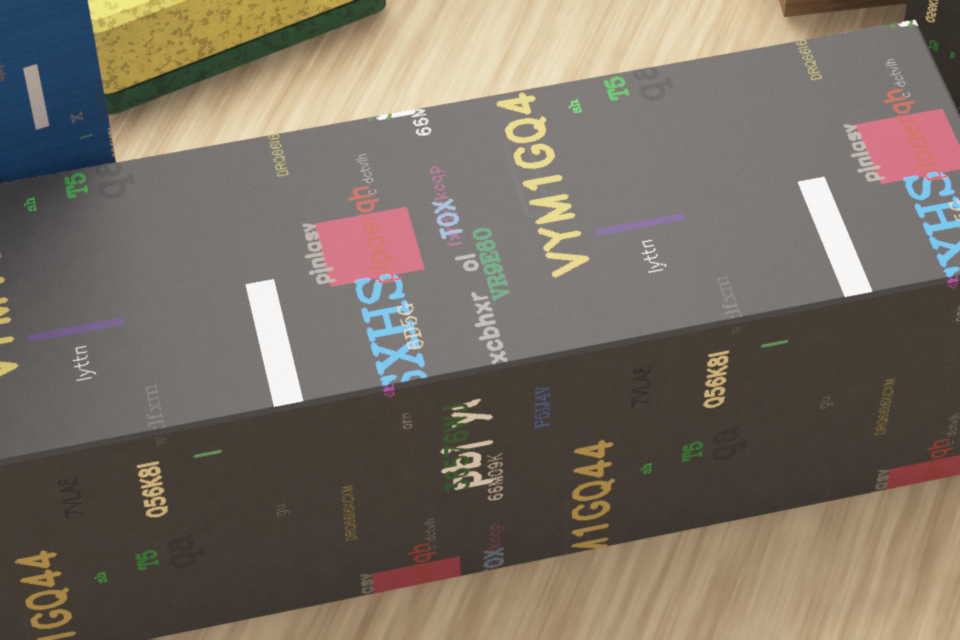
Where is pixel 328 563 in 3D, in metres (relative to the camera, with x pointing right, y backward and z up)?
(-0.029, -0.516, -0.047)

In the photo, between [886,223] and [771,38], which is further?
[771,38]

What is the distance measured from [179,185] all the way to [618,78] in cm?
8.9

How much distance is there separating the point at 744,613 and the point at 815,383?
0.051 metres

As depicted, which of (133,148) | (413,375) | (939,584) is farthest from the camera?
(133,148)

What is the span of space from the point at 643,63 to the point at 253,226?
14.8 centimetres

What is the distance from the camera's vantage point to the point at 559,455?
1.661 feet

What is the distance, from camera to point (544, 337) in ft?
1.588

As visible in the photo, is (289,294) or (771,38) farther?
(771,38)

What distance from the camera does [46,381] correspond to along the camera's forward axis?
47.9cm

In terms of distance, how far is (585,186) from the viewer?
506 millimetres

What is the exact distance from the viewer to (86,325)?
48.7cm

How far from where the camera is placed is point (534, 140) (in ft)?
1.685

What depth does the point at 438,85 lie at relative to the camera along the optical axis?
61.5cm

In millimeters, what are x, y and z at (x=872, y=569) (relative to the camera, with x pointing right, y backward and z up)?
(78, -532, -50)

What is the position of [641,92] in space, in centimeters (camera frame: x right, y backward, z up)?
(3.2, -52.1, 4.4)

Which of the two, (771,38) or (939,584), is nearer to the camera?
(939,584)

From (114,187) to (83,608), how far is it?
0.080 m

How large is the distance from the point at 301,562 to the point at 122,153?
131 mm

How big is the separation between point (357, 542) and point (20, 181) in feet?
0.309

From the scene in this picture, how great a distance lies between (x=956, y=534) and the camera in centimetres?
53.7

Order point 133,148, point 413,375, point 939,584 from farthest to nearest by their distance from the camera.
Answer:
1. point 133,148
2. point 939,584
3. point 413,375

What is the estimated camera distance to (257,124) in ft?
1.994
